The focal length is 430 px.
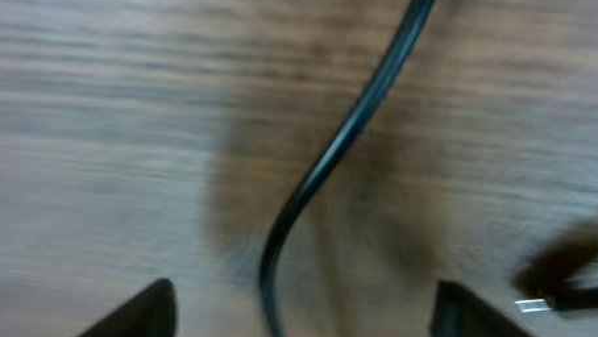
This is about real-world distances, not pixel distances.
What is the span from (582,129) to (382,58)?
4.1 cm

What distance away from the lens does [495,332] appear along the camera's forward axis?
0.228 feet

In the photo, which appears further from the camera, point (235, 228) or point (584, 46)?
point (235, 228)

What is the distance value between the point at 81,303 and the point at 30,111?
0.07 meters

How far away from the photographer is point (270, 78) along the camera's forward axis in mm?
85

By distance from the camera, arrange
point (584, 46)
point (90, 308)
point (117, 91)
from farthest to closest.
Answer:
point (90, 308) > point (117, 91) > point (584, 46)

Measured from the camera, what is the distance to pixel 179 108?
9.2 cm

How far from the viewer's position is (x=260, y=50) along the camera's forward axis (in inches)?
3.24

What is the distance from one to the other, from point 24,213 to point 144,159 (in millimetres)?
44

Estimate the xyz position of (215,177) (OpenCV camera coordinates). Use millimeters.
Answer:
(-19, 2, 100)

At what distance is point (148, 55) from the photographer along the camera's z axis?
3.42 inches

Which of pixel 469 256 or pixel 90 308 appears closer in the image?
pixel 469 256

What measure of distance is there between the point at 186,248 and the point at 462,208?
70 mm

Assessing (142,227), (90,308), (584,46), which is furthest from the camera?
(90,308)

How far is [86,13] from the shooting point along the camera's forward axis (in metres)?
0.08

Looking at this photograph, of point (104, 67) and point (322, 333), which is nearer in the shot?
point (104, 67)

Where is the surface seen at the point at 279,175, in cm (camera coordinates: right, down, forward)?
(-0.4, 0.2, 9.7)

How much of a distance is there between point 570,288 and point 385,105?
0.215ft

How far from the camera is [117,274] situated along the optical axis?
0.12 m

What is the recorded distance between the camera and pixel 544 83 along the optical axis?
0.08m

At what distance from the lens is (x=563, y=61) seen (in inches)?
2.92

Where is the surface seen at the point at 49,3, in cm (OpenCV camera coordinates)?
(-5.0, -3.3, 8.4)

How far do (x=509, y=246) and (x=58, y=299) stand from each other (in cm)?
13.0
